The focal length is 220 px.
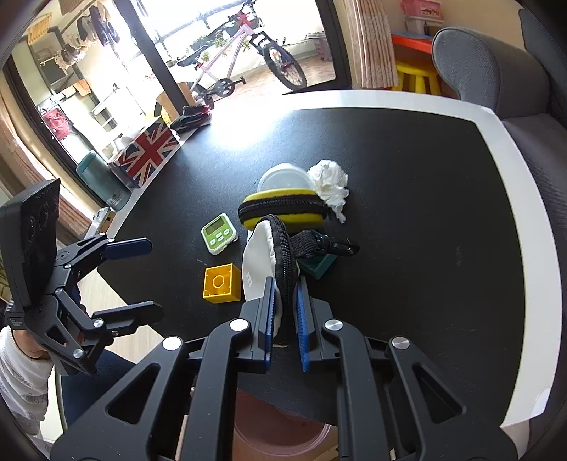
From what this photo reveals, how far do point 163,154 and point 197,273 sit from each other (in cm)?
38.9

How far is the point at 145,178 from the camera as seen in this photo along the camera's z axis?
0.440m

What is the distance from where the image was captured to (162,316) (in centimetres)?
12.6

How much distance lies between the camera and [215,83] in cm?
127.9

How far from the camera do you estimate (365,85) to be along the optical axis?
102.3cm

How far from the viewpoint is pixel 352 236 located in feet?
0.670

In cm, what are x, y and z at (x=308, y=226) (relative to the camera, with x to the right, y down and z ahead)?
(2.0, -0.3, 17.3)

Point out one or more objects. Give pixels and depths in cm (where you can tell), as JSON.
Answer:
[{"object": "black table", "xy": [407, 177], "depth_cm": 22.2}, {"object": "clear lidded cup", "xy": [283, 179]}, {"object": "white round zip pouch", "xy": [258, 264], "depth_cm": 14.7}, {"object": "crumpled white tissue", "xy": [327, 184], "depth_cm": 21.2}, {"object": "dark green block", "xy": [319, 266], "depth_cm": 18.4}, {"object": "Union Jack box", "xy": [145, 149], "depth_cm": 41.8}]

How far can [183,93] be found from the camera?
112.3 cm

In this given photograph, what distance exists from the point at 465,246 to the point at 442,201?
58mm

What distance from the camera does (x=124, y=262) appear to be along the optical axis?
0.980 ft

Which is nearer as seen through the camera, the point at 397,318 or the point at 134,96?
the point at 397,318

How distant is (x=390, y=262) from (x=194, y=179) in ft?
1.092

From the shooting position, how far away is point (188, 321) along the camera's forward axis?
0.671 ft

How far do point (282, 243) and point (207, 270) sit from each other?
11.9 centimetres

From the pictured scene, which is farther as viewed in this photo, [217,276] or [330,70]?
[330,70]

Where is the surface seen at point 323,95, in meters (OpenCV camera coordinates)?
(0.089, -0.295, 0.408)

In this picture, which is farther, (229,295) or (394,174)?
(394,174)
